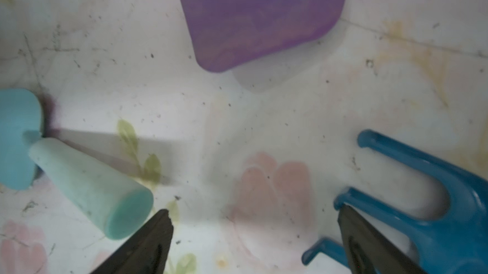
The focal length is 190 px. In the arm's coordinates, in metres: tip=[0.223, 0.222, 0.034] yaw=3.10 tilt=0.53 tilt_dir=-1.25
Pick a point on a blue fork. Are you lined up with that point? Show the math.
Blue fork: pixel (450, 209)
Where the gripper would land: (260, 200)
Error right in the picture ≈ 0.098 m
Error up in the picture ≈ 0.005 m (measured parallel to the ground, though from here the point appears below the landing spot)
Picture right, in the arm's axes = (cos(yaw), sin(yaw)) = (cos(3.10), sin(3.10)) = (-0.999, 0.042)
Picture up, in the arm's axes = (-sin(yaw), cos(yaw)) = (-0.042, -0.999)
Move = error right × picture right + error up × picture up = 0.098 × (-0.999, 0.042) + 0.005 × (-0.042, -0.999) = (-0.098, -0.001) m
Target = tip + move = (0.223, 0.222) + (-0.098, -0.001) = (0.125, 0.221) m
Distance to move = √((-0.098)² + (-0.001)²) = 0.098 m
Lined up (within 0.02 m)? 0.098 ≥ 0.02, so no
